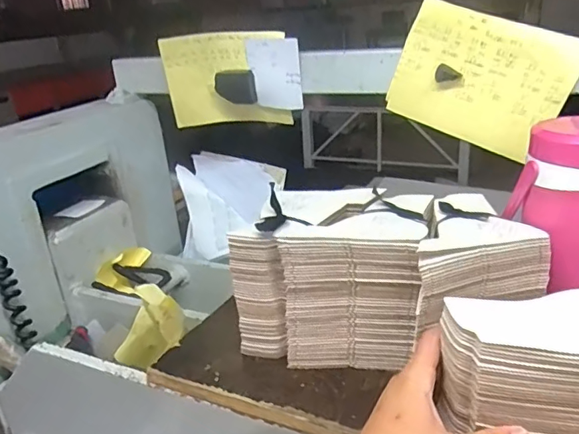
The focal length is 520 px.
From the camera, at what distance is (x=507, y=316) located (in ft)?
1.303

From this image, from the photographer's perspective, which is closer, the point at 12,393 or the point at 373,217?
the point at 373,217

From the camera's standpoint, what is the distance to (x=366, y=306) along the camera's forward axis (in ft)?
1.714

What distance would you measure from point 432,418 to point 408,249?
0.156 metres

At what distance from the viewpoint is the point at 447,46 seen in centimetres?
69.2

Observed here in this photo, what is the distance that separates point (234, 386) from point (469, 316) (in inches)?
10.16

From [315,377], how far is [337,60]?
0.469m

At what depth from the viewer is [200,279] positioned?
0.903m

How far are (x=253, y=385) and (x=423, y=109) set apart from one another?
1.481ft

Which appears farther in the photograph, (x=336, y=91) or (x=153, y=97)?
(x=153, y=97)

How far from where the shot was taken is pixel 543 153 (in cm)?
49.2

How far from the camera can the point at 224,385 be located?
536 mm

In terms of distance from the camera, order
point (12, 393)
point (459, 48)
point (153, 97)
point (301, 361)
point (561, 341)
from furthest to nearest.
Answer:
point (153, 97) > point (12, 393) > point (459, 48) > point (301, 361) > point (561, 341)

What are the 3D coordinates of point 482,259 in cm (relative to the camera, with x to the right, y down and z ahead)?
(17.2, 3.8, 46.0)

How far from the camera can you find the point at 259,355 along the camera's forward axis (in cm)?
56.8

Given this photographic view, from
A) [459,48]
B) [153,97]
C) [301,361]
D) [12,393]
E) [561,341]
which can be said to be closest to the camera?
[561,341]

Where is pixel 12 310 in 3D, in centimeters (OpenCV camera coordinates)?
(-40.3, 13.6, 75.1)

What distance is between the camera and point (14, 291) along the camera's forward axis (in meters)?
0.747

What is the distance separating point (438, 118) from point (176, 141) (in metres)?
0.523

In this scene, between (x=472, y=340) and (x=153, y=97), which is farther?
(x=153, y=97)

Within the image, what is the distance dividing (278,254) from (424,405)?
7.94 inches

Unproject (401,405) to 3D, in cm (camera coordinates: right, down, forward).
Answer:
(8.7, 14.6, 40.0)

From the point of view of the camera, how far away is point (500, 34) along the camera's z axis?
0.657m
